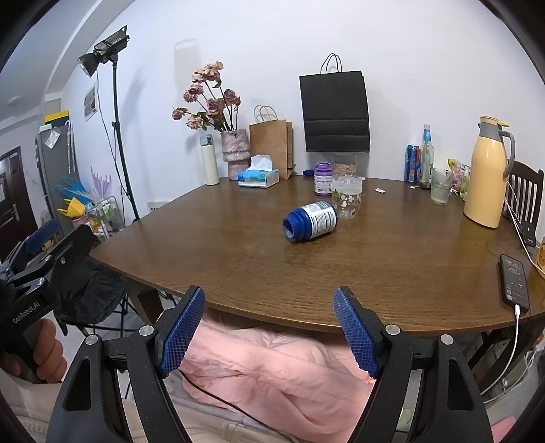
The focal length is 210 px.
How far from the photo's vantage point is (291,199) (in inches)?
24.78

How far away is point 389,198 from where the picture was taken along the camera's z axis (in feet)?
1.923

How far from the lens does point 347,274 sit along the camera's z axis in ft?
0.983

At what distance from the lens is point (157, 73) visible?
929 mm

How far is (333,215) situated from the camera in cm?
39.6

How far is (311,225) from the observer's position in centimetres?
37.7

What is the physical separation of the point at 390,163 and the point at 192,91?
0.911 metres

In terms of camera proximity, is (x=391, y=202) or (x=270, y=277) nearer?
(x=270, y=277)

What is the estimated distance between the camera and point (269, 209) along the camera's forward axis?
579 millimetres

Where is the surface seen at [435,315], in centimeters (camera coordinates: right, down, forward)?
(21.7, 11.0, 19.2)

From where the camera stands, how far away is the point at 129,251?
43.2 centimetres

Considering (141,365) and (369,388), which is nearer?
(141,365)

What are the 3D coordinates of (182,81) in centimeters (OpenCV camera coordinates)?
(-50.6, -87.9, 91.6)

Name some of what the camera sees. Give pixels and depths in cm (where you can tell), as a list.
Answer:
- brown table (238, 252): 38.7 cm
- phone (514, 281)
- purple jar (323, 178): 61.4 cm
- tissue box (258, 177): 77.0 cm
- white label (322, 219): 38.5 cm

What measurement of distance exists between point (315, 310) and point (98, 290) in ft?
4.018

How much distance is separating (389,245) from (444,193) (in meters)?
0.390

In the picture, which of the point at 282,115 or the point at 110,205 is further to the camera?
the point at 110,205

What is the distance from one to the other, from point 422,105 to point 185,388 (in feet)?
3.900
